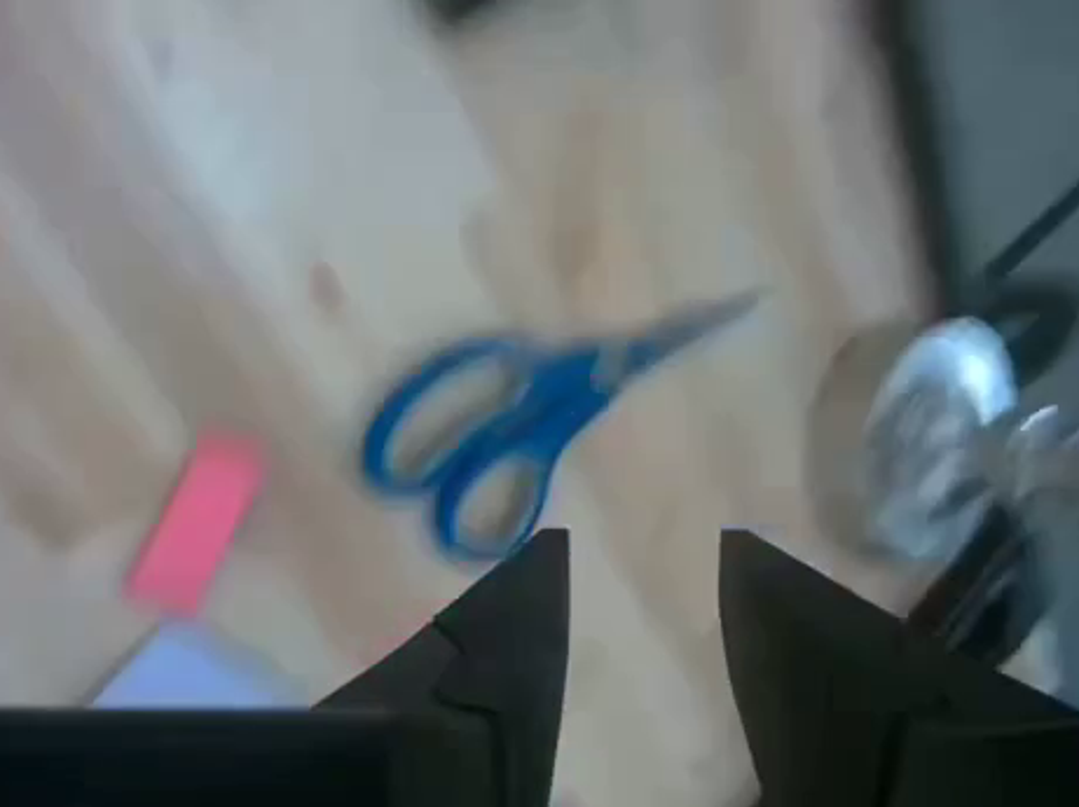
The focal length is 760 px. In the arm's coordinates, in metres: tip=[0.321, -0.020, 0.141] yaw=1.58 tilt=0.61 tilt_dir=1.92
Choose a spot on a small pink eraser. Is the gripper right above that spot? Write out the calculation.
Small pink eraser: pixel (221, 483)
Spot straight below the gripper: (333, 413)
Error right in the picture ≈ -0.035 m
Error up in the picture ≈ -0.017 m
Picture right, in the arm's axes = (cos(yaw), sin(yaw)) = (cos(1.58), sin(1.58)) = (-0.009, 1.000)
Picture up, in the arm's axes = (-sin(yaw), cos(yaw)) = (-1.000, -0.009)
Move = error right × picture right + error up × picture up = -0.035 × (-0.009, 1.000) + (-0.017) × (-1.000, -0.009) = (0.017, -0.035) m
Goal = tip + move = (0.321, -0.020) + (0.017, -0.035) = (0.338, -0.055) m
Distance to move = √(0.017² + (-0.035)²) = 0.039 m
Lined up (within 0.02 m)? 0.039 ≥ 0.02, so no
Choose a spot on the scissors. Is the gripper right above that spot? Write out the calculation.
Scissors: pixel (567, 382)
Spot straight below the gripper: (333, 413)
Error right in the picture ≈ 0.084 m
Error up in the picture ≈ 0.005 m
Picture right, in the arm's axes = (cos(yaw), sin(yaw)) = (cos(1.58), sin(1.58)) = (-0.009, 1.000)
Picture up, in the arm's axes = (-sin(yaw), cos(yaw)) = (-1.000, -0.009)
Move = error right × picture right + error up × picture up = 0.084 × (-0.009, 1.000) + 0.005 × (-1.000, -0.009) = (-0.006, 0.084) m
Goal = tip + move = (0.321, -0.020) + (-0.006, 0.084) = (0.315, 0.064) m
Distance to move = √((-0.006)² + 0.084²) = 0.084 m
Lined up (within 0.02 m)? 0.084 ≥ 0.02, so no
